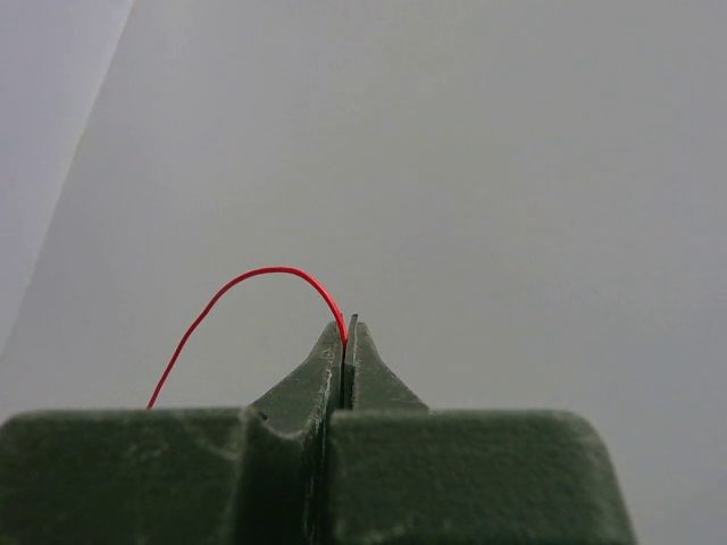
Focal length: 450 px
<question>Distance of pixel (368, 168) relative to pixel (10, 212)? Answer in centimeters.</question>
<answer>56.9 cm</answer>
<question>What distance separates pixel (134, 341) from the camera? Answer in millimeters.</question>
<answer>680 mm</answer>
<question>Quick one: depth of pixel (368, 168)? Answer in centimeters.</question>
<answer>55.8 cm</answer>
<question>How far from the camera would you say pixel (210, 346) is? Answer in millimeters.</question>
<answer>632 mm</answer>
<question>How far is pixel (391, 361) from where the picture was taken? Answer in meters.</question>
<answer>0.542 m</answer>
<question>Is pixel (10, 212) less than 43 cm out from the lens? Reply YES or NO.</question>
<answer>NO</answer>
